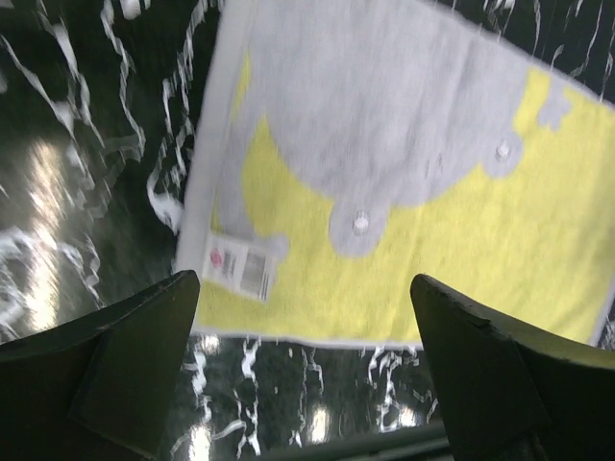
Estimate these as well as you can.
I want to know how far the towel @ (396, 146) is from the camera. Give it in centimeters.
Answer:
26.6
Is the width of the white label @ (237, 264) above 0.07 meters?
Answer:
no
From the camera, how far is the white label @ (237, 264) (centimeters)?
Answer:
21.8
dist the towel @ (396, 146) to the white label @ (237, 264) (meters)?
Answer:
0.139
